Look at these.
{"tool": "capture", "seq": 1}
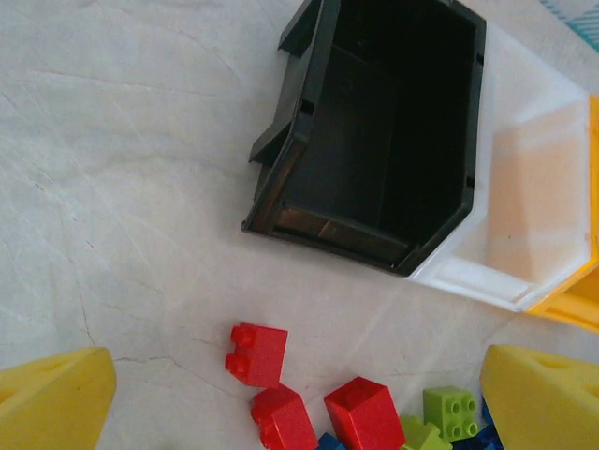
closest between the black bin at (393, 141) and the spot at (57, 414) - the spot at (57, 414)
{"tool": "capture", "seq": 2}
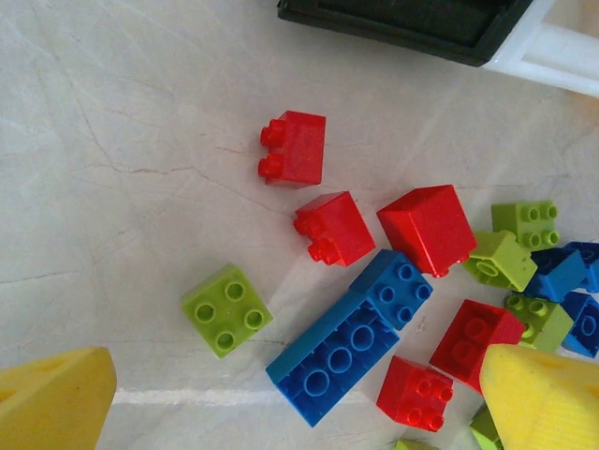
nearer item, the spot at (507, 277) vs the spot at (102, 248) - the spot at (102, 248)
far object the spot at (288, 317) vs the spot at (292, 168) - the spot at (288, 317)
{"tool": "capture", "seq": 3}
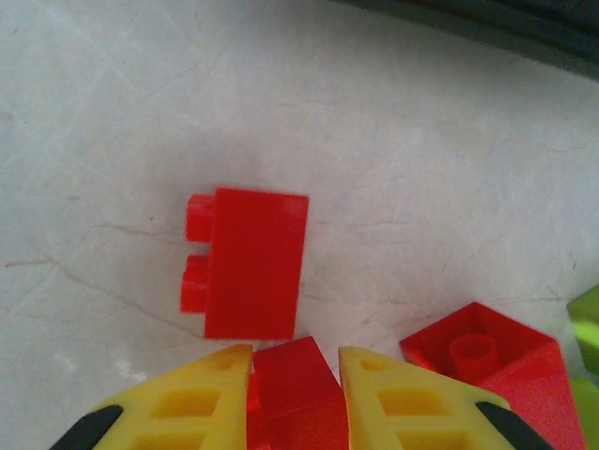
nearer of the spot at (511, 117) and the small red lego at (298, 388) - the small red lego at (298, 388)
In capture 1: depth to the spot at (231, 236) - 23.4 centimetres
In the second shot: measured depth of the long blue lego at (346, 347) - 18.7 centimetres
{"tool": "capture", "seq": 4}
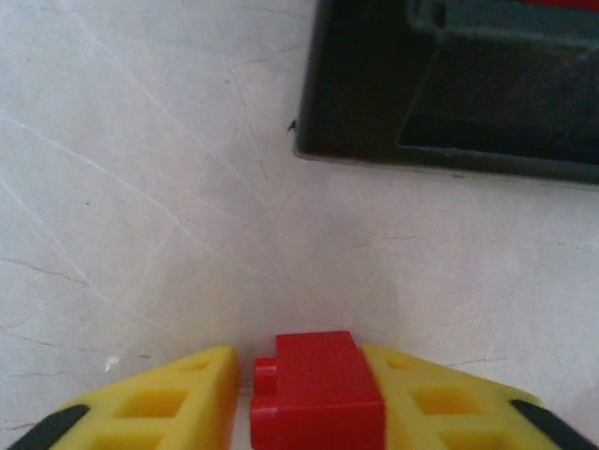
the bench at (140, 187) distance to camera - 8.7 centimetres
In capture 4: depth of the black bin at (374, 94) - 4.9 centimetres
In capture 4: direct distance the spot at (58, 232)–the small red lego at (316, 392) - 7.0 centimetres
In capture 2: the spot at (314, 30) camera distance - 20.1 centimetres
